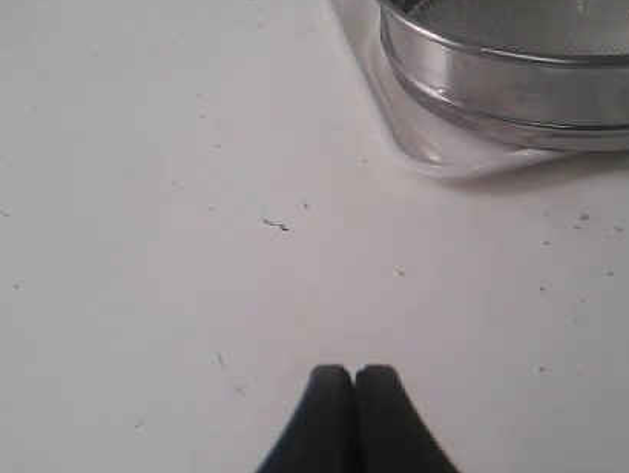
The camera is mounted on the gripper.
If the robot was trying to centre the white tray at <424, 145>, did its aim overshoot to the left? -> Yes.
If the gripper slid straight sideways into the sieve, which side of the sieve, as the camera sees it, would take the hit, right or left? -> Left.
If the robot turned its wrist camera as little as possible so that the sieve ended up dead centre, would it turn right or left? -> Right.
